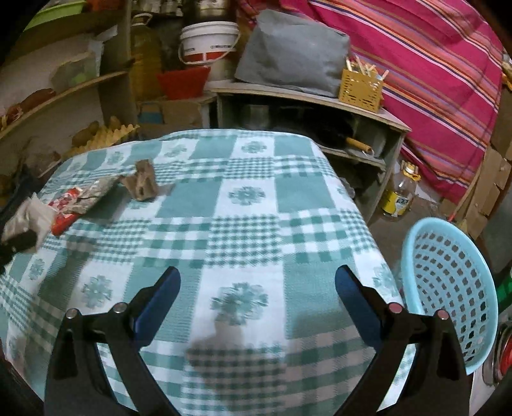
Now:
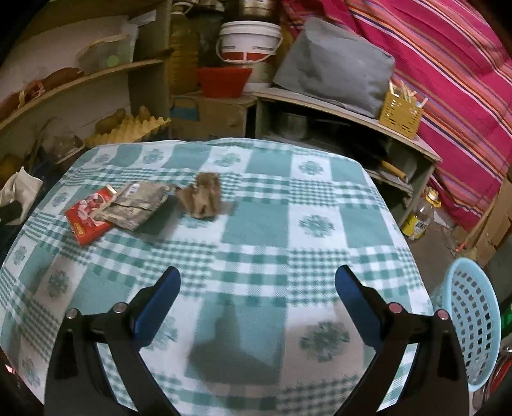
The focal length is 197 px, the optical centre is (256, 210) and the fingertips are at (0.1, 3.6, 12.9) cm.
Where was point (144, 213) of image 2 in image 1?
[96, 200]
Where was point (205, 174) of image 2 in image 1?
[141, 161]
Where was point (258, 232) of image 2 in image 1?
[188, 206]
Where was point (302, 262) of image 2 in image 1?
[224, 228]
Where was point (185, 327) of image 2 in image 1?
[118, 287]
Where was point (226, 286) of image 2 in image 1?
[152, 252]
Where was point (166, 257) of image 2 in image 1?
[113, 234]
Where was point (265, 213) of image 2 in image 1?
[198, 190]
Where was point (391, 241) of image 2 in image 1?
[333, 203]
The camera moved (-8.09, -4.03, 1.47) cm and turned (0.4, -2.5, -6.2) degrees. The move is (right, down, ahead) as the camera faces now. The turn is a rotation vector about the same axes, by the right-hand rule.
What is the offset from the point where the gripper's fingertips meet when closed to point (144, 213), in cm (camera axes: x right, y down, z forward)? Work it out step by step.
Same point in image 1: (96, 200)
Lens distortion: too large to triangulate
Depth by eye ≈ 20.0 cm
Right of the camera ≈ -12.9 cm
Down from the camera ≈ 0.4 cm
From the fingertips = (right, down, depth) - fingertips = (-12.9, 0.4, 20.0) - (0.1, 3.6, 12.9) = (-13.0, -3.2, 7.1) cm
Between the fingers? no
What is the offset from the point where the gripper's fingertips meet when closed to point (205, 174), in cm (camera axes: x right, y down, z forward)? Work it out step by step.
Same point in image 1: (141, 161)
Lens distortion: too large to triangulate
Depth by eye ≈ 22.9 cm
Right of the camera ≈ -6.1 cm
Down from the camera ≈ -4.3 cm
From the fingertips = (right, down, depth) - fingertips = (-6.1, -4.3, 22.9) - (0.1, 3.6, 12.9) = (-6.2, -7.9, 10.0) cm
Between the fingers? no
